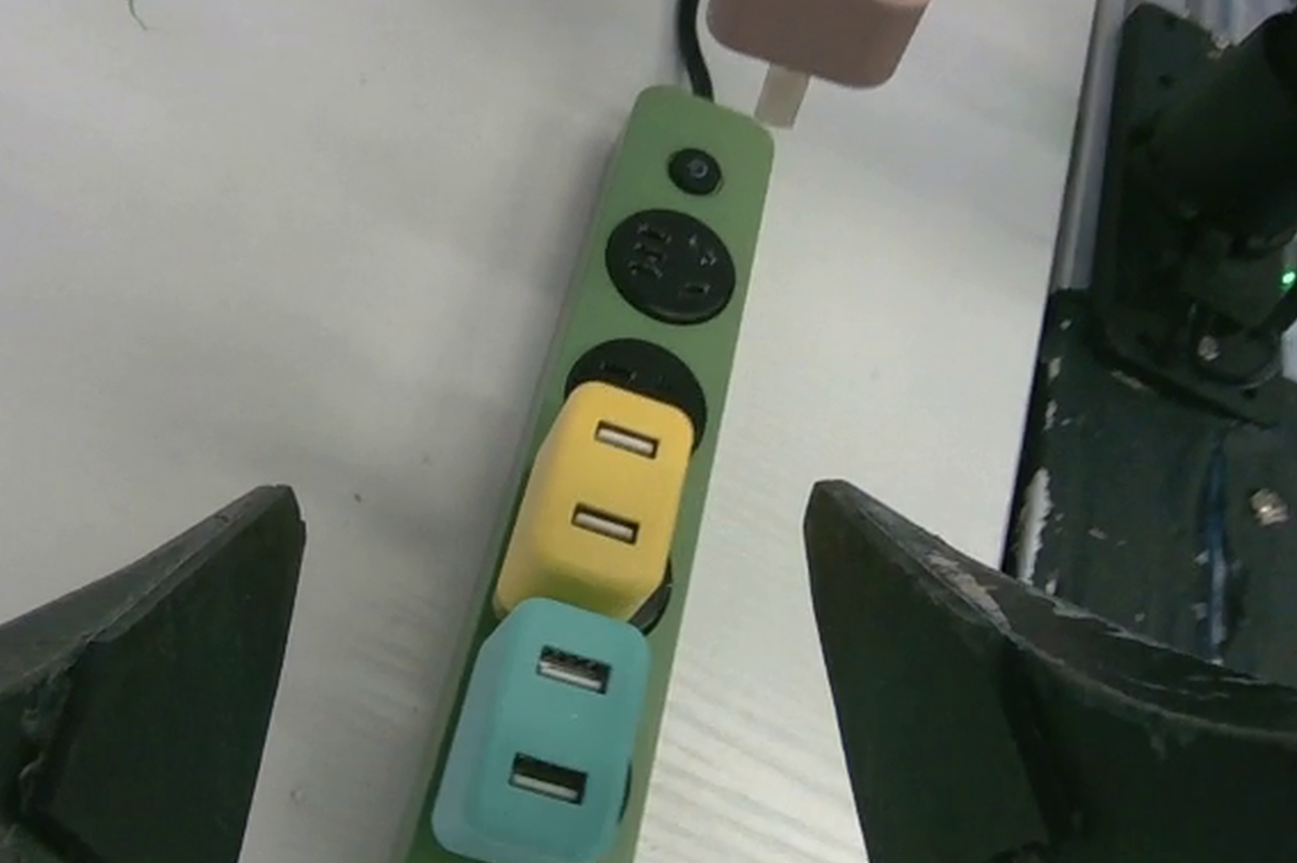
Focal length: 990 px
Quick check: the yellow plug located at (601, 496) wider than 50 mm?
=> No
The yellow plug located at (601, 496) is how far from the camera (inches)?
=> 7.1 in.
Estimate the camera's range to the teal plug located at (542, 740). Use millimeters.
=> Approximately 158 mm.
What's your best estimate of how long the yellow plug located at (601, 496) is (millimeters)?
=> 42 mm end to end.
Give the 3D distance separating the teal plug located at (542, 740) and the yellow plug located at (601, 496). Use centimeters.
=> Around 4.4 cm.
